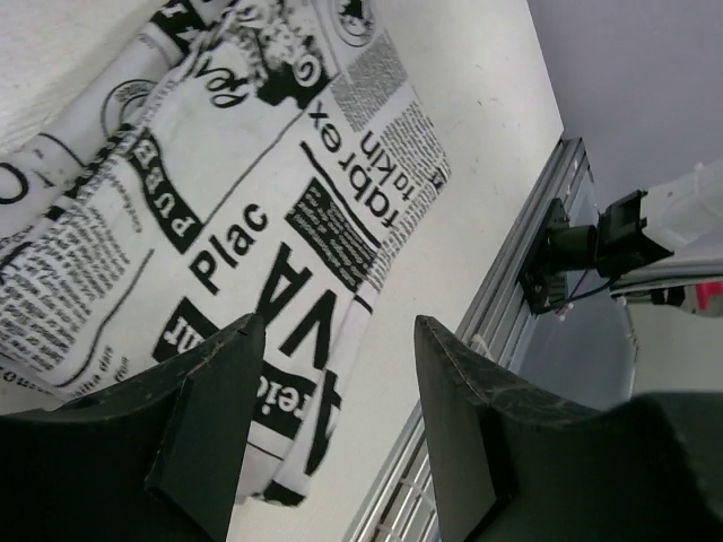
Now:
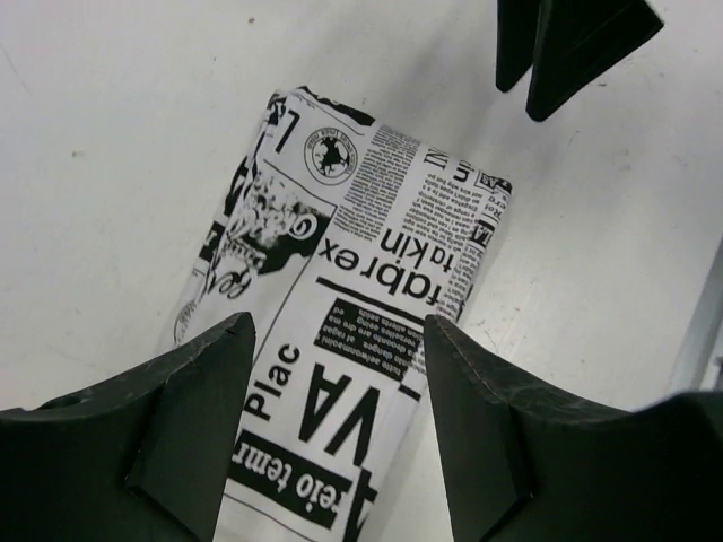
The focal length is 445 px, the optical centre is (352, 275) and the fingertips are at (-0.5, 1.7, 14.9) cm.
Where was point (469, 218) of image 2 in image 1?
[432, 161]
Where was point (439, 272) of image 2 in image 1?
[398, 198]
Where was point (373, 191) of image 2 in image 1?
[371, 81]
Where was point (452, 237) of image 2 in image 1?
[416, 170]
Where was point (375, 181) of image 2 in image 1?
[376, 72]
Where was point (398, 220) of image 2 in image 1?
[379, 128]
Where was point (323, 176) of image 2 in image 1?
[341, 25]
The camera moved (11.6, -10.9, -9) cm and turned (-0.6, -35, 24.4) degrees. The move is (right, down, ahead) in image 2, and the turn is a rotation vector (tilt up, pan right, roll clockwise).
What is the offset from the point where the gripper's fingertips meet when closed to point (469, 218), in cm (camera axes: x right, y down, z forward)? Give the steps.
In image 1: (432, 161)
Lens distortion: small
Without the rotation = (432, 161) rotated by (0.6, 35, -24.4) degrees = (699, 16)
Parallax in x = 699 - 469 = 230 px
Pixels from centre = 699 - 352 = 347 px
Depth = (focal length * move right - pixels from centre * move ahead) / parallax = (445 * 11.6 - 347 * (-9)) / 230 = (5162 - (-3123)) / 230 = 8285 / 230 = 36.0 cm
Right of the camera = (x - centre x) * depth / focal length = (469 - 352) * 36.0 / 445 = 9.5 cm
Down from the camera = (y - centre y) * depth / focal length = (218 - 275) * 36.0 / 445 = -4.6 cm
Offset = (right, down, depth) - fingertips = (9.5, -4.6, 36.0) - (-0.5, 1.7, 14.9) = (10.0, -6.3, 21.1) cm
Would closing now pinch that exact spot? no
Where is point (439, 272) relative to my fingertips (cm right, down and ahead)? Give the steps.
In image 1: (398, 198)
Lens distortion: small
Without the rotation = (398, 198) rotated by (0.6, 35, -24.4) degrees = (671, 87)
Parallax in x = 671 - 439 = 232 px
Pixels from centre = 671 - 352 = 319 px
Depth = (focal length * move right - pixels from centre * move ahead) / parallax = (445 * 11.6 - 319 * (-9)) / 232 = (5162 - (-2871)) / 232 = 8033 / 232 = 34.6 cm
Right of the camera = (x - centre x) * depth / focal length = (439 - 352) * 34.6 / 445 = 6.8 cm
Down from the camera = (y - centre y) * depth / focal length = (272 - 275) * 34.6 / 445 = -0.2 cm
Offset = (right, down, depth) - fingertips = (6.8, -0.2, 34.6) - (-0.5, 1.7, 14.9) = (7.3, -1.9, 19.7) cm
Would closing now pinch that exact spot? no
